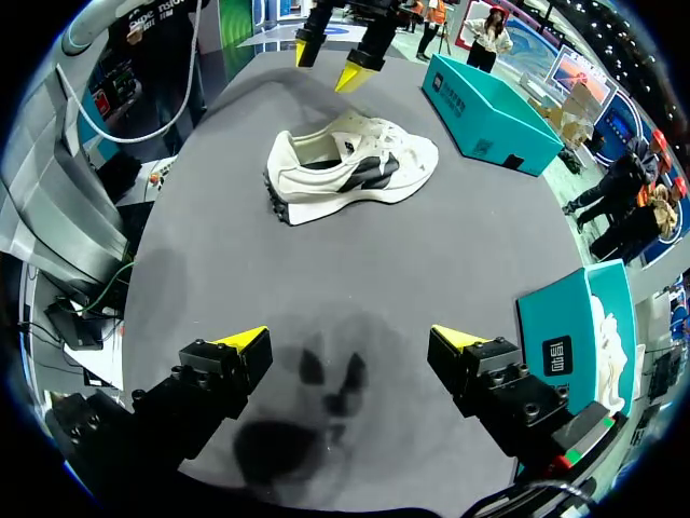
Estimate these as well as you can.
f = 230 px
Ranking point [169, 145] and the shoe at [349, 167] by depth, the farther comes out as point [169, 145].
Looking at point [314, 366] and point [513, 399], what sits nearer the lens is point [513, 399].
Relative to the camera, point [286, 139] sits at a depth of 10.0 in.
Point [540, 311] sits 9.4 in from the camera.
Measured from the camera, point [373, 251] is 12.2 in away.
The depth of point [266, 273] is 11.0 in.
